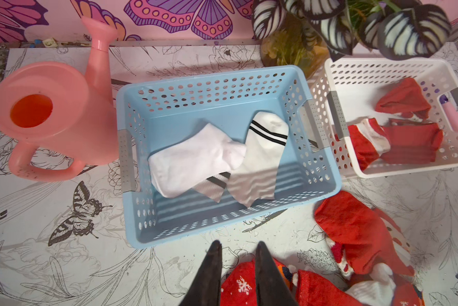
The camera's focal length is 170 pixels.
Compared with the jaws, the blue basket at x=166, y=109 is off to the left.
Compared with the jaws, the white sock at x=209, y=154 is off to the left.
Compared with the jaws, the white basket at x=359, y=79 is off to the right.
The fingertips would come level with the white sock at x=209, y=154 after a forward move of 21.6 centimetres.
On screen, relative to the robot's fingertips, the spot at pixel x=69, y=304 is lower.
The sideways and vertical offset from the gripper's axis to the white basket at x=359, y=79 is 26.4 centimetres to the right and 4.9 centimetres up.
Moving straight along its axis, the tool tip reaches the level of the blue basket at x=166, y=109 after 25.8 centimetres.
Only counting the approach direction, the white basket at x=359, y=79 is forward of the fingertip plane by 34.5 centimetres.
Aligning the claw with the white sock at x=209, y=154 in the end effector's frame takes 5.4 centimetres to the left and 5.8 centimetres down.
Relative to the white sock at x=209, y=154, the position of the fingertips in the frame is lower.
